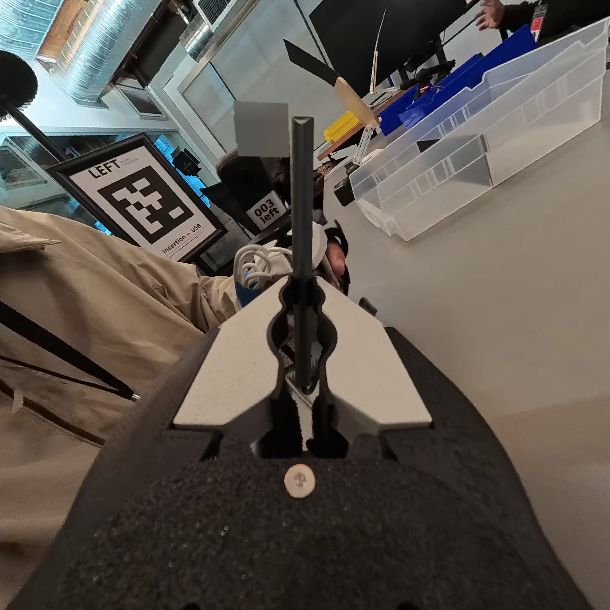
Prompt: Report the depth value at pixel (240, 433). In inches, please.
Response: 2.6 inches.

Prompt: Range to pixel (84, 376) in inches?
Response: 11.4 inches.

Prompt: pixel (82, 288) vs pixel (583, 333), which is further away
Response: Pixel (82, 288).

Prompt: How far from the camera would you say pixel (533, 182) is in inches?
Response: 12.4 inches.

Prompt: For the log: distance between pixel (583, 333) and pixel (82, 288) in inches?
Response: 19.5 inches.

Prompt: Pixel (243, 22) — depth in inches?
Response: 152.5 inches.

